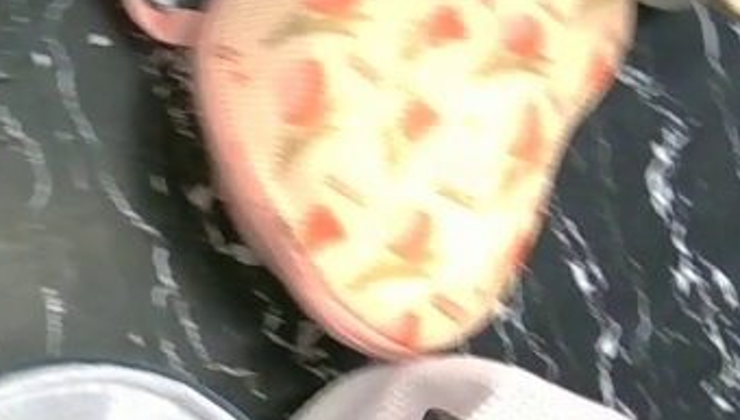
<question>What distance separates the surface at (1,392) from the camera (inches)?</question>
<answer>11.0 in</answer>
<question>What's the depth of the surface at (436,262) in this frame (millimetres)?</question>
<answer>383 mm</answer>
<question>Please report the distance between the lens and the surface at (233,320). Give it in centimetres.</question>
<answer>37.7 cm</answer>
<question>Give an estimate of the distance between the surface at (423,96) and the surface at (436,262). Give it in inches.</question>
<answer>2.8 in</answer>
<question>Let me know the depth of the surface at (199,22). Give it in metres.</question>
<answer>0.375 m</answer>
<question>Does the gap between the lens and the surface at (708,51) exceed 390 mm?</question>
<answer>Yes</answer>
